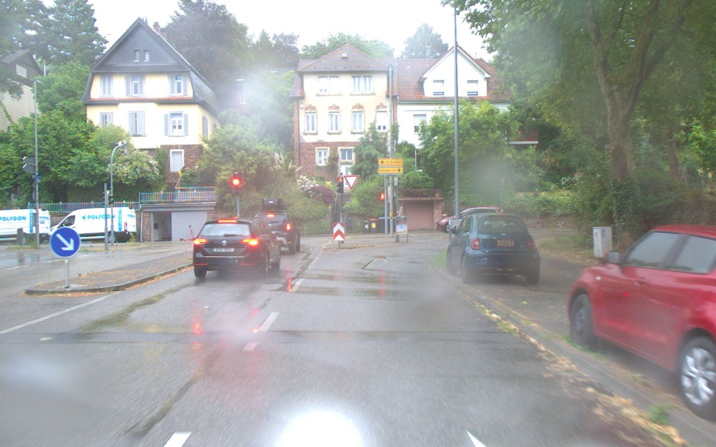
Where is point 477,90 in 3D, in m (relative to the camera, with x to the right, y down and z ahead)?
(10.74, -11.49, 59.67)

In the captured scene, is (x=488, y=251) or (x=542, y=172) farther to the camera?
(x=542, y=172)

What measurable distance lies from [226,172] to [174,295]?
1505 inches

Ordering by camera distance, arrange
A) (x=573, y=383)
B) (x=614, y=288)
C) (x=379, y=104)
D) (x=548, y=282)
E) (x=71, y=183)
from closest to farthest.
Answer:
1. (x=573, y=383)
2. (x=614, y=288)
3. (x=548, y=282)
4. (x=71, y=183)
5. (x=379, y=104)

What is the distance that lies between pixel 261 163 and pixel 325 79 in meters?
11.7

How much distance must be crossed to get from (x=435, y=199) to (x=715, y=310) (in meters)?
46.2

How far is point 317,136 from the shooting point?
59.4m

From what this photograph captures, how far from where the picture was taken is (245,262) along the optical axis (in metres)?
15.7

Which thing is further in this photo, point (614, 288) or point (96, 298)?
point (96, 298)

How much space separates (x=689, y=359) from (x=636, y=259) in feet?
5.24

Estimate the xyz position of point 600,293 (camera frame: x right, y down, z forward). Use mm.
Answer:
(2682, 734, 7302)

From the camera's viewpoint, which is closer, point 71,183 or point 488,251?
point 488,251

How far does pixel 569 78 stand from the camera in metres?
26.1

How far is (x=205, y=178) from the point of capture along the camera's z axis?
56486 mm

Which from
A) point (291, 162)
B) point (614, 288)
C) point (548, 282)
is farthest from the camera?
point (291, 162)

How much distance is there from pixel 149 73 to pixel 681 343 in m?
59.4

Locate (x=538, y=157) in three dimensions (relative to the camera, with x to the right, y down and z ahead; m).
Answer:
(15.05, -5.27, 55.02)

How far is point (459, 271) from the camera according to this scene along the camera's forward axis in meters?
17.7

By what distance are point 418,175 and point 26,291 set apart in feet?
137

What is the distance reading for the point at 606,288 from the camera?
23.4 ft

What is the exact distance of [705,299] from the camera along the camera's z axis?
17.1ft

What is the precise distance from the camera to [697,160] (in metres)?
53.8

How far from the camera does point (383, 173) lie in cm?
3758
